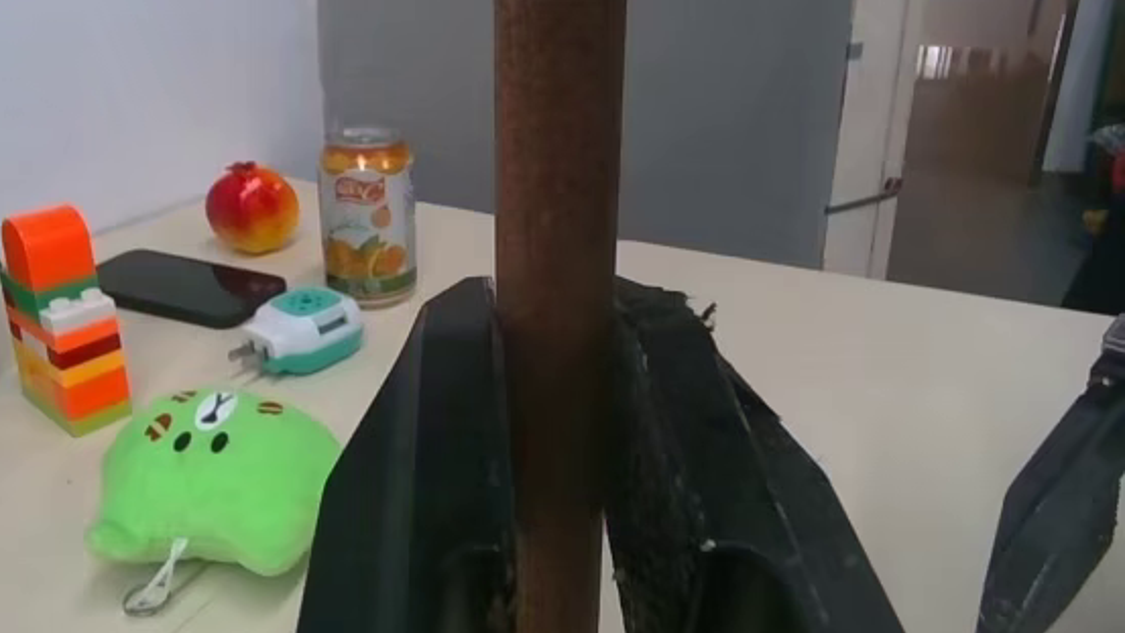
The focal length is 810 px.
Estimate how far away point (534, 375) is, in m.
0.083
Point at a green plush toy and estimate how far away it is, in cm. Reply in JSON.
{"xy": [210, 473], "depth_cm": 31.5}
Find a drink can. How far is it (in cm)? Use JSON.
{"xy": [363, 212], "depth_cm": 52.9}
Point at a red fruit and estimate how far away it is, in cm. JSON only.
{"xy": [251, 208], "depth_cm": 62.8}
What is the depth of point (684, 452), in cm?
6.5
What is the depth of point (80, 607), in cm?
29.7
